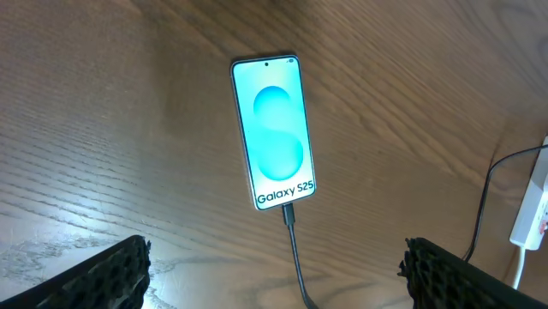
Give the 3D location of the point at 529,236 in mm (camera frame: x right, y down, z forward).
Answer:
(439, 140, 477)

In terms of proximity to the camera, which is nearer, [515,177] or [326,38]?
[326,38]

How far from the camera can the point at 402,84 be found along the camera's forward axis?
13.52 inches

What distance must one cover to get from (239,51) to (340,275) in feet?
0.93

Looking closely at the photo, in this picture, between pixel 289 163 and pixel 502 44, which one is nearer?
pixel 289 163

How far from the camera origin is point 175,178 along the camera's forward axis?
249 mm

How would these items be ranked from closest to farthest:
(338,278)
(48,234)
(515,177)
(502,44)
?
(48,234) < (338,278) < (502,44) < (515,177)

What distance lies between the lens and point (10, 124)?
198 mm

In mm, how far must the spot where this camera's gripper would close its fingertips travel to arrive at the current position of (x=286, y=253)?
226

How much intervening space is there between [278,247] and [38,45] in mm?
271

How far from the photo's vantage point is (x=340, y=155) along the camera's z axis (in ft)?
1.05

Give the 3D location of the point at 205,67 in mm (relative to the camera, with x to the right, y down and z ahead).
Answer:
(-63, -78, 248)

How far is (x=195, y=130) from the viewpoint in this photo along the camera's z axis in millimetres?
251

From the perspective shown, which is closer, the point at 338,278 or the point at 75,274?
the point at 75,274

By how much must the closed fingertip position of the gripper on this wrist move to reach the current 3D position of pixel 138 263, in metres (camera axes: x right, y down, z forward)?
(-0.047, 0.004, 0.000)

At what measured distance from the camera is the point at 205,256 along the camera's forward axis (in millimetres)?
270

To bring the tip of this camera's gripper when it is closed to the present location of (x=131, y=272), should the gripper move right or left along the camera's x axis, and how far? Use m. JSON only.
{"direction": "left", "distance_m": 0.047}

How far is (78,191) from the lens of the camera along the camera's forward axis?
22.1 centimetres

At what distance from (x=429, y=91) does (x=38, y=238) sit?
441mm

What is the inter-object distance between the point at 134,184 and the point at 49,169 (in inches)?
2.37

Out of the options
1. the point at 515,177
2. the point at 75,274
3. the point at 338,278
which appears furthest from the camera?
the point at 515,177

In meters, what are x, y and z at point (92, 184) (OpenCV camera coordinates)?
(-0.149, 0.024, 0.224)

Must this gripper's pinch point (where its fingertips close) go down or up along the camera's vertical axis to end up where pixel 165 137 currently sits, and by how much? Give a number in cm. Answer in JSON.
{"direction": "up", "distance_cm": 4.9}

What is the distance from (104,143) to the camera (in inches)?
8.80

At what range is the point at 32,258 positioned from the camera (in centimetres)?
21.4

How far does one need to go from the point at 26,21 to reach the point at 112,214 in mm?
154

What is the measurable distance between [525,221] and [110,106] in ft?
2.12
